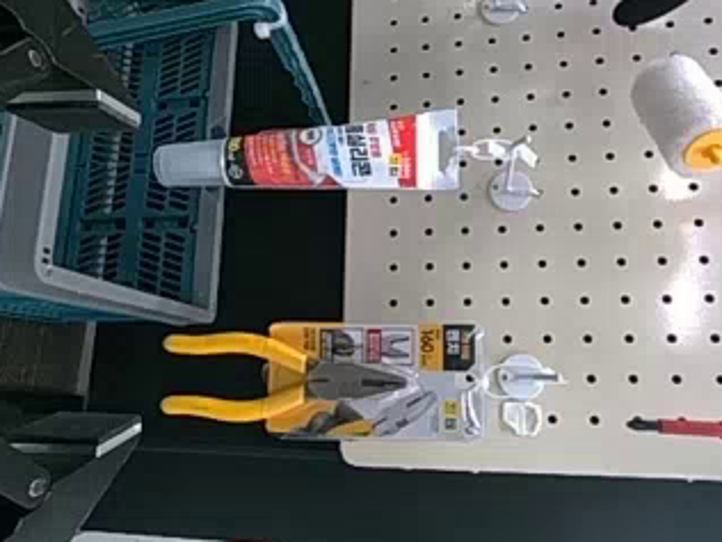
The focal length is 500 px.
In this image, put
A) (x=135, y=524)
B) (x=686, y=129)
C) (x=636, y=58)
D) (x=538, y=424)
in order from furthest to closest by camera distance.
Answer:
1. (x=135, y=524)
2. (x=636, y=58)
3. (x=538, y=424)
4. (x=686, y=129)

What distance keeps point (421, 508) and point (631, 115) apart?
1.187 feet

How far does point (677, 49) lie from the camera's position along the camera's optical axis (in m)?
0.406

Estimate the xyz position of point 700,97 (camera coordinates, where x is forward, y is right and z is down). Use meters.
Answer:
(0.286, 0.197, -0.101)

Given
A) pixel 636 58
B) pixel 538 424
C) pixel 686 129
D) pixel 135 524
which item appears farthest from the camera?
pixel 135 524

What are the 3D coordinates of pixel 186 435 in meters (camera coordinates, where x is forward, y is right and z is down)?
(0.451, -0.159, 0.150)

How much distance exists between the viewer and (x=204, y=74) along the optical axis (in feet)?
1.579

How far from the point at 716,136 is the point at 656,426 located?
0.540 feet

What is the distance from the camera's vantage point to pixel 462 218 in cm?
40.5

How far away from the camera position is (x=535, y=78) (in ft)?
1.381

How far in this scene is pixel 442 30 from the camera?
1.468 ft

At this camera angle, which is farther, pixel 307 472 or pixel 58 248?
pixel 58 248

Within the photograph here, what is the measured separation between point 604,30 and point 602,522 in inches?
15.71

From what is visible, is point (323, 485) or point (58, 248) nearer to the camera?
point (323, 485)

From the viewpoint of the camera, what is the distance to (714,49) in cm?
40.1

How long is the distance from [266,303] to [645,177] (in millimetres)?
330

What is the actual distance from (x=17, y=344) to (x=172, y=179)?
0.236 meters

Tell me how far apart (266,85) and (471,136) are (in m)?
0.222

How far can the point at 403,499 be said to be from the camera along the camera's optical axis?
1.325 feet

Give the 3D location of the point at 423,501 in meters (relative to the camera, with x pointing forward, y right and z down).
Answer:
(0.400, 0.051, 0.187)

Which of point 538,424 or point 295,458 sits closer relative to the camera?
point 538,424

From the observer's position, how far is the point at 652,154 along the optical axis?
0.391 m

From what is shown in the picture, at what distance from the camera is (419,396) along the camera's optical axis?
0.303 meters
